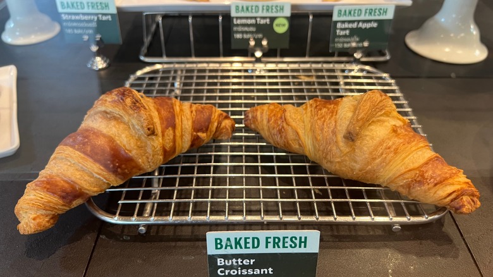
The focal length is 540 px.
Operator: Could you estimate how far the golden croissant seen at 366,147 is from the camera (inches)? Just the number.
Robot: 15.3
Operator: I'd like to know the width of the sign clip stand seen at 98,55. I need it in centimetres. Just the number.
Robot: 2.3
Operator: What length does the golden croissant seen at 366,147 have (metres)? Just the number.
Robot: 0.175
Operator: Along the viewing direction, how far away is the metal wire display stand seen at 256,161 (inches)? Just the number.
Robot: 17.6
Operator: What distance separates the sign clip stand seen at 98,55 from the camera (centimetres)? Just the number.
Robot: 56.2
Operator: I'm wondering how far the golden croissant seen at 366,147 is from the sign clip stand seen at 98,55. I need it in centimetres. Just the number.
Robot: 31.2
